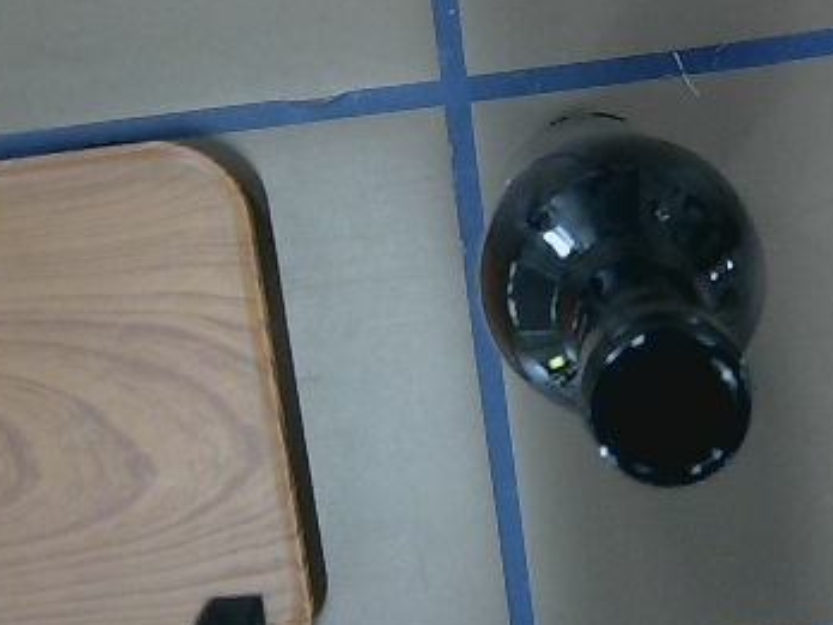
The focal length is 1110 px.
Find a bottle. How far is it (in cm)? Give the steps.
Position in the image: (666, 243)
Edge pixels: (542, 392), (734, 195)
Size in the image = √((734 - 542)² + (392 - 195)²) = 275 px
Real size ≈ 6.9 cm
Distance from the camera = focal length × real size / size in the image = 1110 × 6.9 / 275 = 27.9 cm
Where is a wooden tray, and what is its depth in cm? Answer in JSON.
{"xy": [13, 444], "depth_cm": 44.3}
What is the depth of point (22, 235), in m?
0.43
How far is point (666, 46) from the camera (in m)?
0.42
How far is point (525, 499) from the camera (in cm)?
44.8
